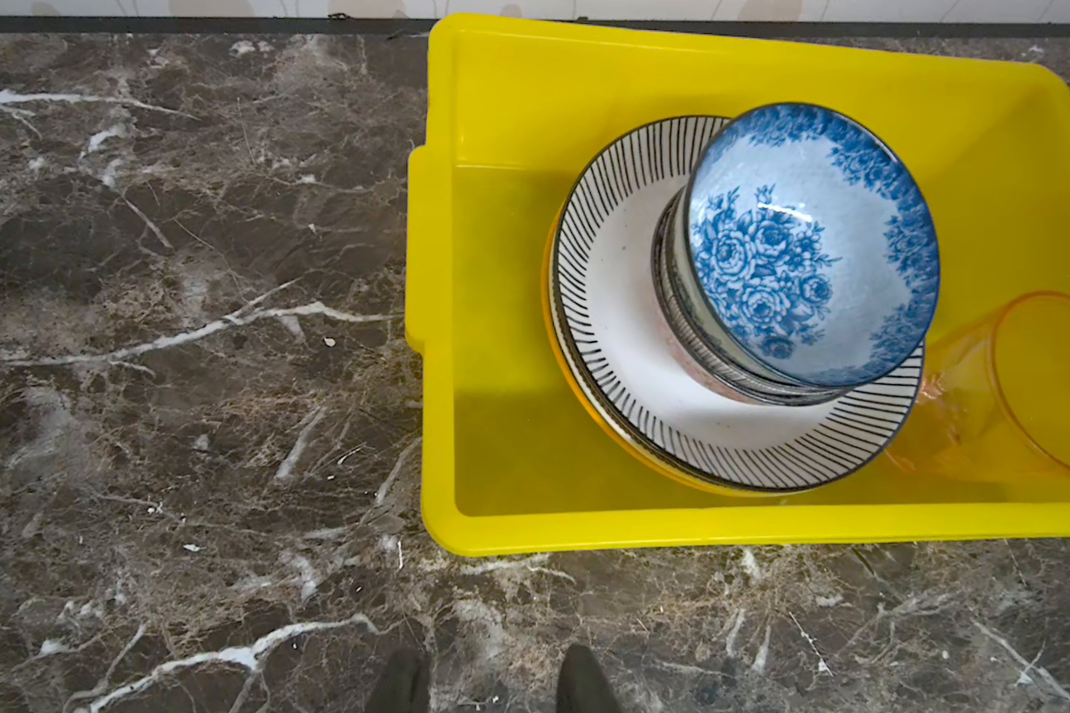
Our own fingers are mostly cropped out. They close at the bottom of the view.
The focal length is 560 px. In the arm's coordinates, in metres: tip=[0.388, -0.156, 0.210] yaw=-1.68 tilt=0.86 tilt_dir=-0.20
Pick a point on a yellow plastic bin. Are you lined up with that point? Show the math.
Yellow plastic bin: pixel (536, 89)
Spot straight below the gripper: (440, 637)
Offset right in the image ~ 0.043 m
Offset up in the image ~ 0.262 m
Image right, in the arm's axes = (cos(yaw), sin(yaw)) = (cos(-1.68), sin(-1.68)) = (-0.109, -0.994)
Image up, in the arm's axes = (-sin(yaw), cos(yaw)) = (0.994, -0.109)
Move = offset right * image right + offset up * image up = 0.043 * (-0.109, -0.994) + 0.262 * (0.994, -0.109) = (0.256, -0.071) m
New position = tip + move = (0.388, -0.156) + (0.256, -0.071) = (0.644, -0.227) m
Length of the move = sqrt(0.256**2 + (-0.071)**2) = 0.266 m
Lined up (within 0.02 m)? 0.266 >= 0.02, so no
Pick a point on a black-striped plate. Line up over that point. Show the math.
Black-striped plate: pixel (724, 444)
Spot straight below the gripper: (440, 637)
Offset right in the image ~ 0.142 m
Offset up in the image ~ 0.085 m
Image right, in the arm's axes = (cos(yaw), sin(yaw)) = (cos(-1.68), sin(-1.68)) = (-0.109, -0.994)
Image up, in the arm's axes = (-sin(yaw), cos(yaw)) = (0.994, -0.109)
Move = offset right * image right + offset up * image up = 0.142 * (-0.109, -0.994) + 0.085 * (0.994, -0.109) = (0.069, -0.150) m
New position = tip + move = (0.388, -0.156) + (0.069, -0.150) = (0.457, -0.306) m
Length of the move = sqrt(0.069**2 + (-0.150)**2) = 0.165 m
Lined up before moving (within 0.02 m)? 0.165 >= 0.02, so no
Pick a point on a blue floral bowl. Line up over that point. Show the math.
Blue floral bowl: pixel (801, 261)
Spot straight below the gripper: (440, 637)
Offset right in the image ~ 0.172 m
Offset up in the image ~ 0.162 m
Image right, in the arm's axes = (cos(yaw), sin(yaw)) = (cos(-1.68), sin(-1.68)) = (-0.109, -0.994)
Image up, in the arm's axes = (-sin(yaw), cos(yaw)) = (0.994, -0.109)
Move = offset right * image right + offset up * image up = 0.172 * (-0.109, -0.994) + 0.162 * (0.994, -0.109) = (0.142, -0.189) m
New position = tip + move = (0.388, -0.156) + (0.142, -0.189) = (0.530, -0.345) m
Length of the move = sqrt(0.142**2 + (-0.189)**2) = 0.236 m
Lined up before moving (within 0.02 m)? 0.236 >= 0.02, so no
